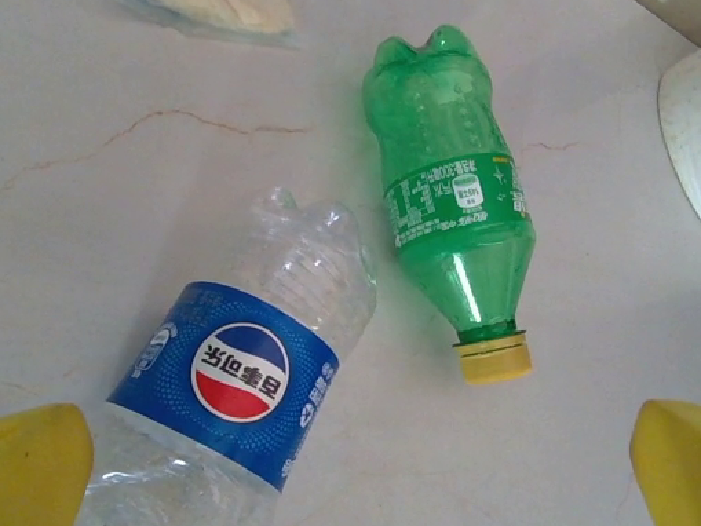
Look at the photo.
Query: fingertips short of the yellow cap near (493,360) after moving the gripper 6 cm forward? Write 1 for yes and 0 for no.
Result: 1
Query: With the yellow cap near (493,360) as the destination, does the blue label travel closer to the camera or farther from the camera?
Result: farther
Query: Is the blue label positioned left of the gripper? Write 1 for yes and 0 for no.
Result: 1
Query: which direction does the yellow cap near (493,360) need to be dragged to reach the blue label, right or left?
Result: left
